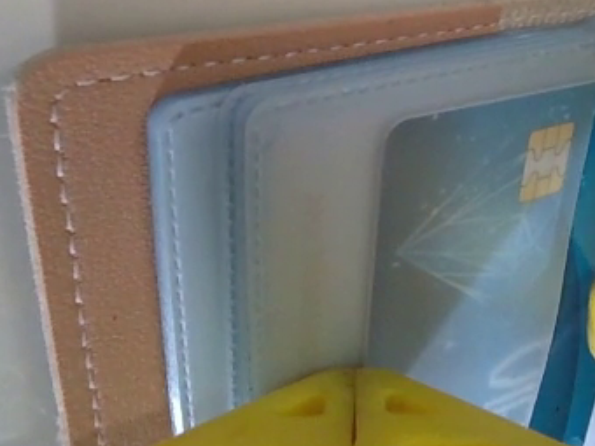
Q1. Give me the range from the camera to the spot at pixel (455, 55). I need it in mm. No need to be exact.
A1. about 80 millimeters

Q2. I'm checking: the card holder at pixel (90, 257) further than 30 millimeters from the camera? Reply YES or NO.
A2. YES

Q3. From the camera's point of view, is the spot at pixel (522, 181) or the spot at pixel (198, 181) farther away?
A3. the spot at pixel (522, 181)

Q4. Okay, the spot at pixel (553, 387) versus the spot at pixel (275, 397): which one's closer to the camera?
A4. the spot at pixel (275, 397)

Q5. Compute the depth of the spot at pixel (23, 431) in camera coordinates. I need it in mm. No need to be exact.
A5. about 85 millimeters

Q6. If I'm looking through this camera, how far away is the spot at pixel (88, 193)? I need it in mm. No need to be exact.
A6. about 68 millimeters

